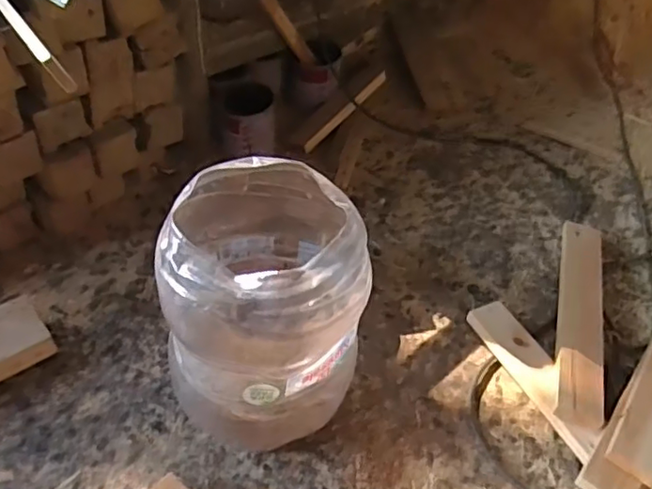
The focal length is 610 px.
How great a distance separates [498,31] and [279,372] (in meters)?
1.431

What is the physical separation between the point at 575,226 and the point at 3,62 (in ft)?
3.252

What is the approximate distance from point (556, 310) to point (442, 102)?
64.6cm

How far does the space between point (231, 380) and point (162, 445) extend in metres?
0.217

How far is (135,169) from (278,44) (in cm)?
39.6

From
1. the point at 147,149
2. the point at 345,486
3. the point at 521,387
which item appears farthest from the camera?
the point at 147,149

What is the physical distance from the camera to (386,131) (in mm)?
1369

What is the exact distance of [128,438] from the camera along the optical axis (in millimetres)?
824

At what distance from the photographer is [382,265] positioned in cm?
108.7

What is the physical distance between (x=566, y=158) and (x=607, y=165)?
0.289 feet

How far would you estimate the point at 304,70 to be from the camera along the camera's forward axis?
1.310 m

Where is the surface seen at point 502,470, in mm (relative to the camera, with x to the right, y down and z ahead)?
(236, 303, 821)

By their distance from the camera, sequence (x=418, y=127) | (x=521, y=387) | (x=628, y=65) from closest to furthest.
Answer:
(x=521, y=387) < (x=418, y=127) < (x=628, y=65)

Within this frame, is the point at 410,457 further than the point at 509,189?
No

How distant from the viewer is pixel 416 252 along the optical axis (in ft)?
3.669

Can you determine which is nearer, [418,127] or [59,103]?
[59,103]

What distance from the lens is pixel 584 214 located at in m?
1.216

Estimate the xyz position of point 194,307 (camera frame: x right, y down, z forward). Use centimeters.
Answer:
(-13.8, 6.6, 64.3)

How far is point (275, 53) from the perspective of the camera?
1.296 meters

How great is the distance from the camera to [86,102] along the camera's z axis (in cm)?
98.2

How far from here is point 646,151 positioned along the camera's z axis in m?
1.388

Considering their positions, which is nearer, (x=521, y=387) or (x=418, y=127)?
(x=521, y=387)

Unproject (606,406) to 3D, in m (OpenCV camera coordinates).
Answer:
(0.395, 0.228, 0.861)
